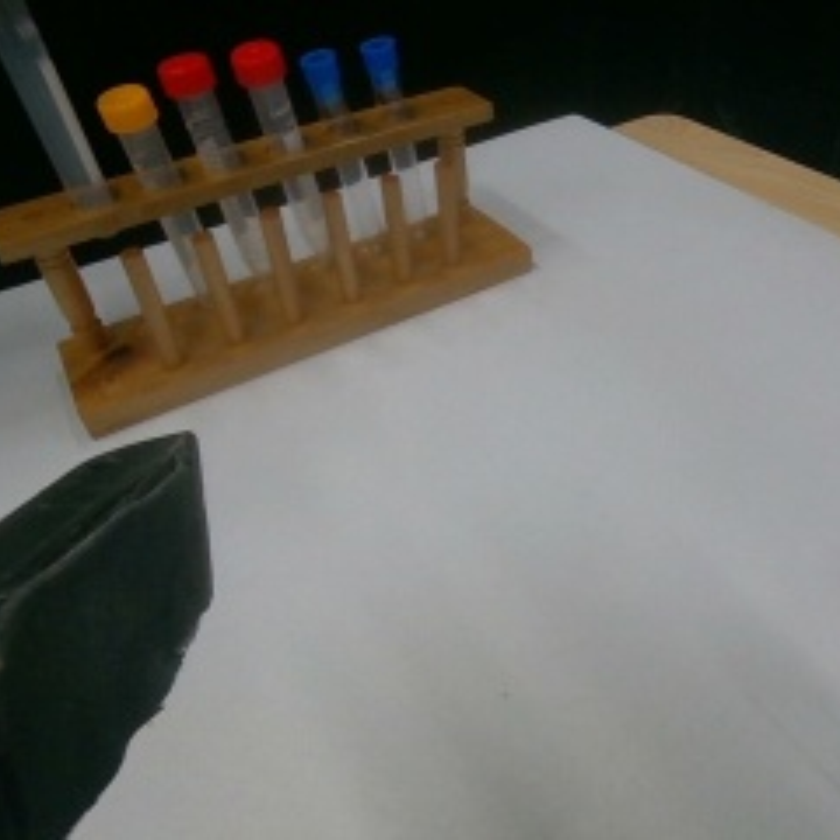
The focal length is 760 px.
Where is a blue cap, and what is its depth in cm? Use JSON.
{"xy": [316, 61], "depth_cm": 34.9}
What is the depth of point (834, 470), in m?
0.304
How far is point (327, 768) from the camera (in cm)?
22.6
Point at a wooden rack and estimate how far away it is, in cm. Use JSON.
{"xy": [148, 362], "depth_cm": 35.8}
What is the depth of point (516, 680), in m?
0.244
